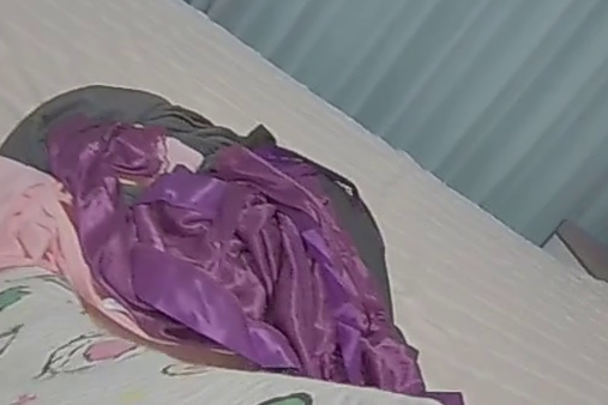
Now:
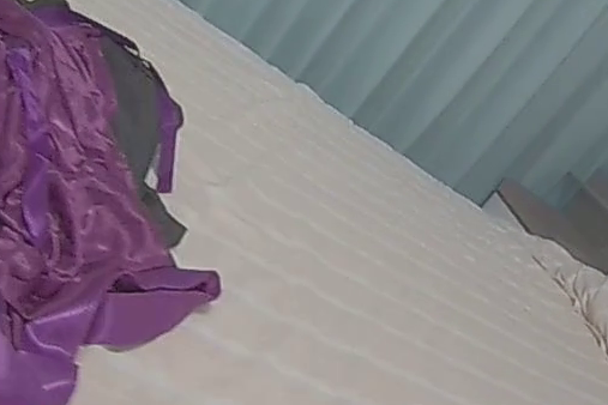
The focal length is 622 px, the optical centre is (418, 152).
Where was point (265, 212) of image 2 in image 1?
[440, 310]
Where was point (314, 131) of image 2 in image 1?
[429, 204]
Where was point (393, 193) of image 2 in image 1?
[500, 260]
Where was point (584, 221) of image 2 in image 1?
out of view
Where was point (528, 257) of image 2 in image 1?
[604, 305]
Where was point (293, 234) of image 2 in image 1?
[464, 327]
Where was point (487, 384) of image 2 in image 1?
out of view
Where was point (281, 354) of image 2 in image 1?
out of view
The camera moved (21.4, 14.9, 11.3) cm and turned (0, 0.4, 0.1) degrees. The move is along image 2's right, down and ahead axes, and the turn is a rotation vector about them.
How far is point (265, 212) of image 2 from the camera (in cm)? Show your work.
Same point in image 1: (440, 310)
Lens distortion: small
With the camera's turn undone = (440, 310) rotated by (0, -0.4, -0.1) degrees = (436, 310)
Disparity in x = 436 - 265 = 171 px
Pixels from centre = 436 - 418 = 18 px
Depth = (focal length · move right - pixels from centre · move ahead) / disparity = (622 · 21.4 - 18 · 11.3) / 171 = (13310.8 - 203.4) / 171 = 13107.4 / 171 = 76.7 cm
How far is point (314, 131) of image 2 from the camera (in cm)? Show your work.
Same point in image 1: (429, 204)
Lens distortion: small
With the camera's turn undone = (429, 204) rotated by (0, -0.4, -0.1) degrees = (425, 204)
Disparity in x = 425 - 314 = 111 px
Pixels from centre = 425 - 418 = 7 px
Depth = (focal length · move right - pixels from centre · move ahead) / disparity = (622 · 21.4 - 7 · 11.3) / 111 = (13310.8 - 79.1) / 111 = 13231.7 / 111 = 119.2 cm
